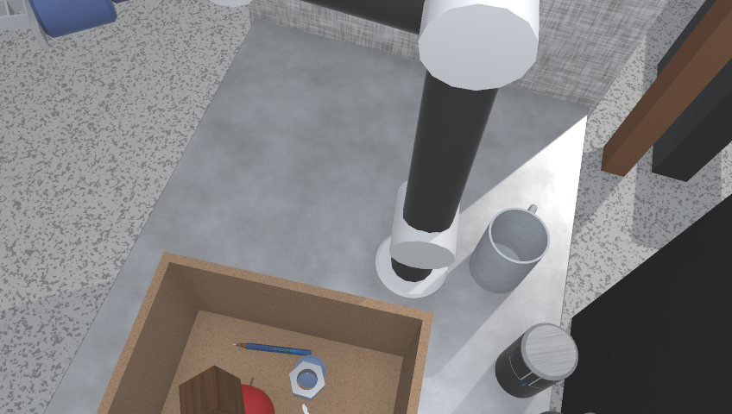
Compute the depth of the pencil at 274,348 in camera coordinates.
0.742 m.
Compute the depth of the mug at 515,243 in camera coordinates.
0.820 m.
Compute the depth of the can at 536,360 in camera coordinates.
0.644 m.
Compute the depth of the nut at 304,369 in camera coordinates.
0.682 m.
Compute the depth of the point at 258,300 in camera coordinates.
0.674 m.
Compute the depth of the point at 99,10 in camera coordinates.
0.523 m.
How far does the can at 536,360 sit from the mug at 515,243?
0.214 m.
